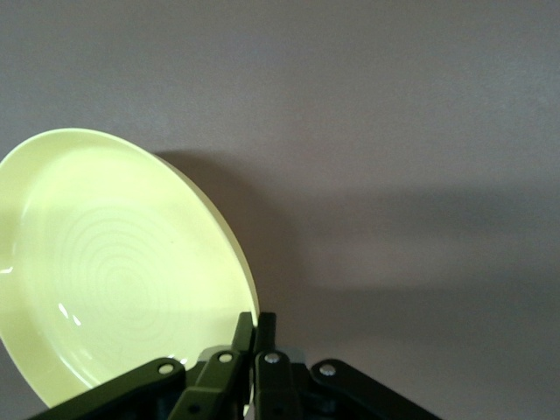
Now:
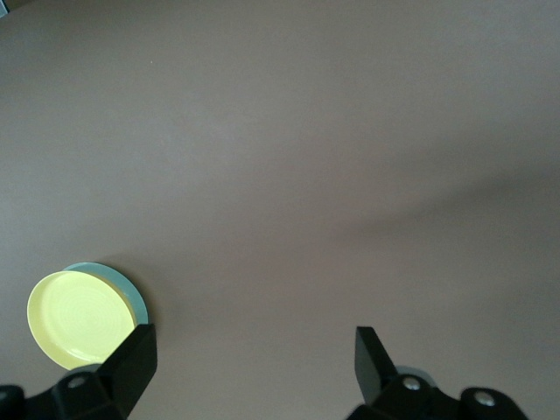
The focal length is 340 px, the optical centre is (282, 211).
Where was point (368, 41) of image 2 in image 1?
[369, 40]
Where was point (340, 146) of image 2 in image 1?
[257, 230]
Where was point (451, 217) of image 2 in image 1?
out of view
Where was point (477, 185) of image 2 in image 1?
[495, 383]
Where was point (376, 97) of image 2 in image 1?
[353, 157]
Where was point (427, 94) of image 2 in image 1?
[453, 182]
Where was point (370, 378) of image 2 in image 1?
on the gripper
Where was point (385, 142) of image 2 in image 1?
[346, 249]
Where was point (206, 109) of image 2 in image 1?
[12, 72]
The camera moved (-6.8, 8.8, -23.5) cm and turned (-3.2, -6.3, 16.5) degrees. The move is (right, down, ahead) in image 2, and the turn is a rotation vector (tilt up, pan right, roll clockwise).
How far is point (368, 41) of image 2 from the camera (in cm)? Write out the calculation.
In image 1: (369, 40)
Lens distortion: small
Corrected for the turn = (369, 40) rotated by (3.2, 6.3, -16.5) degrees = (354, -14)
Shift in y = -14 - 41 = -55 px
Pixels from centre = -14 - 211 = -225 px
Depth = (focal length * move down - pixels from centre * move ahead) / shift = (340 * 8.8 - (-225) * (-23.5)) / (-55) = (2992 - 5287.5) / (-55) = -2295.5 / (-55) = 41.7 cm
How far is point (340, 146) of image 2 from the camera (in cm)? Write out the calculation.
In image 1: (257, 230)
Lens distortion: small
Corrected for the turn = (257, 230) rotated by (3.2, 6.3, -16.5) degrees = (298, 212)
Shift in y = 212 - 146 = 66 px
Pixels from centre = 212 - 211 = 1 px
Depth = (focal length * move down - pixels from centre * move ahead) / shift = (340 * 8.8 - 1 * (-23.5)) / 66 = (2992 - (-23.5)) / 66 = 3015.5 / 66 = 45.7 cm
